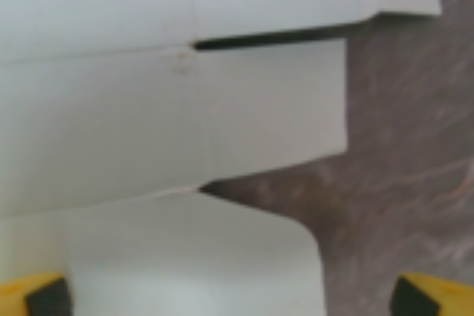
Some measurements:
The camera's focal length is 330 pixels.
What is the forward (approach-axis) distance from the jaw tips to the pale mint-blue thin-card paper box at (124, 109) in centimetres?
2.3 cm
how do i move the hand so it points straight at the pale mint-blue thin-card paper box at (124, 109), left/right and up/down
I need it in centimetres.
left by 3.0 cm / up by 4.6 cm
